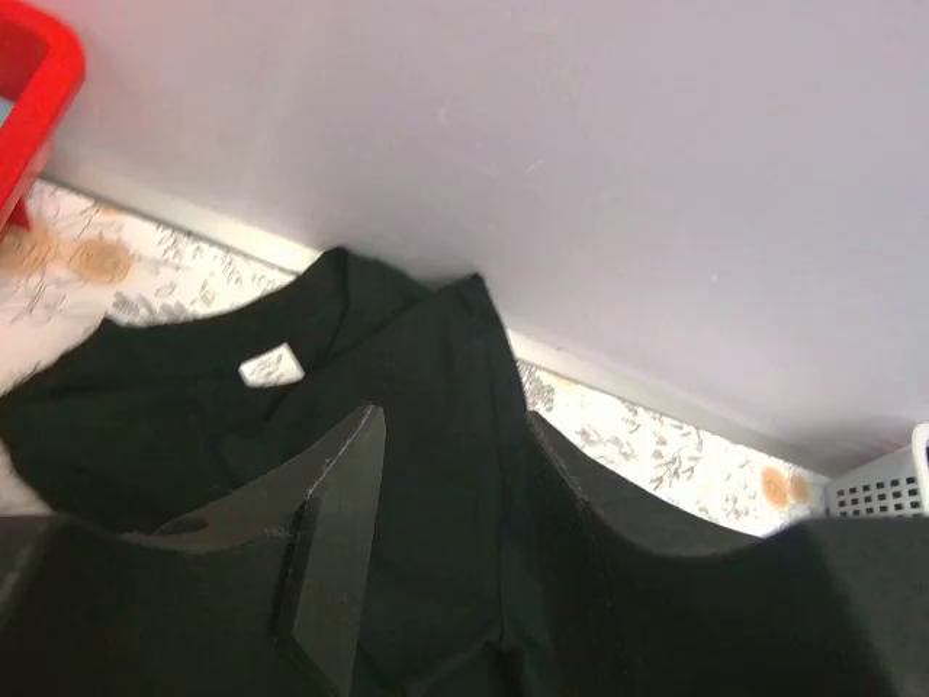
Q1. Based on the image, should the gripper go left or right to retreat from the label?
A1. right

Q2. Give the horizontal direction the black cloth near (142, 424) has to move in to be centred in the image.
A2. right

